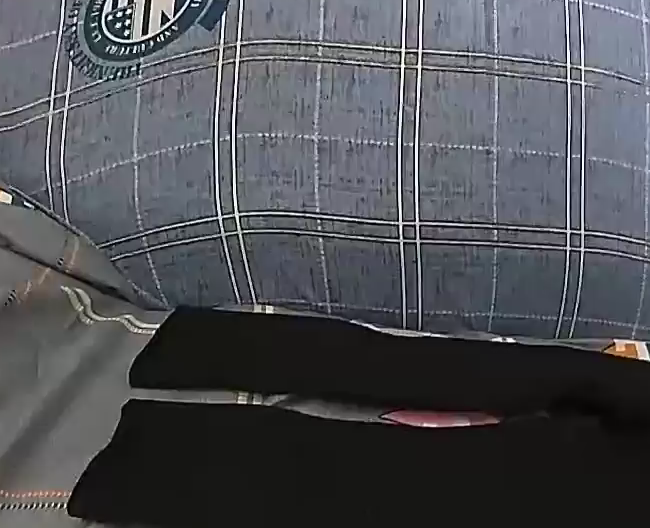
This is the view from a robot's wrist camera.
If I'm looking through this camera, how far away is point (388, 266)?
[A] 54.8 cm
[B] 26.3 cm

A

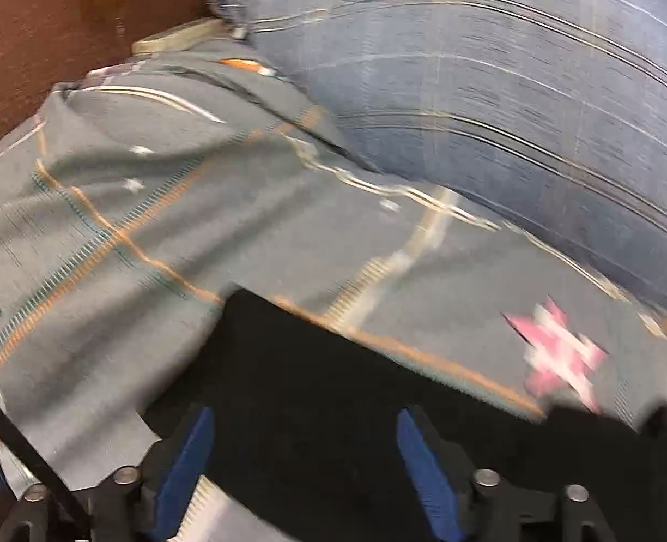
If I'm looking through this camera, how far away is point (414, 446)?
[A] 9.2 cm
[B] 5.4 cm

A

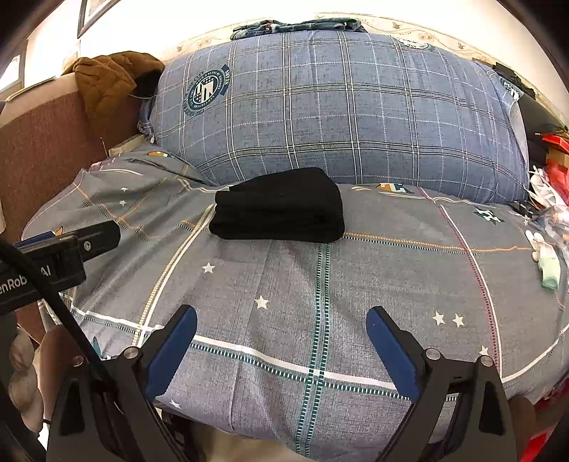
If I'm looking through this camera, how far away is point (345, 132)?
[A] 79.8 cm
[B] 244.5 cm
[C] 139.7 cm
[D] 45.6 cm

D

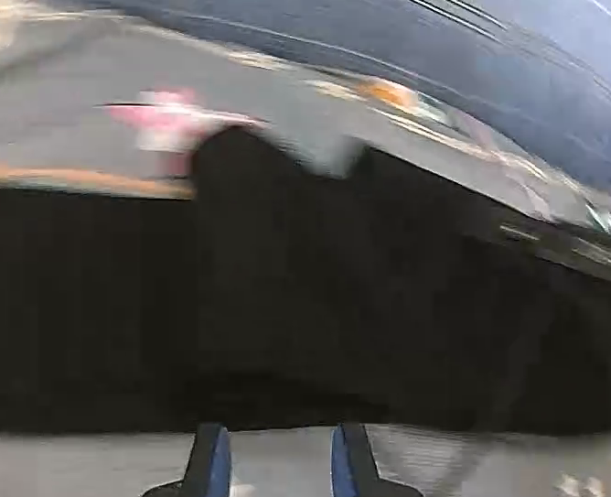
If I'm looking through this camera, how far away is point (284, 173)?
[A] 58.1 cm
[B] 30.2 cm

B

